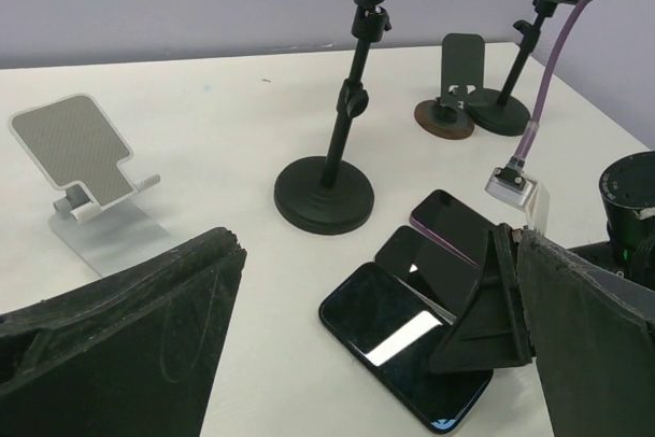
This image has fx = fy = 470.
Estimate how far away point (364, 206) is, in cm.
51.6
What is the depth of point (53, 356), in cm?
6.8
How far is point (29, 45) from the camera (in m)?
0.58
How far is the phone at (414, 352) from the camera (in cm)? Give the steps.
Real span ≈ 15.5 cm
Opposite edges: (344, 282), (470, 408)
Span in pixels = √((470 - 344)² + (408 - 282)²) = 178 px
Depth = focal length · real span / span in pixels = 470 · 15.5 / 178 = 40.9 cm
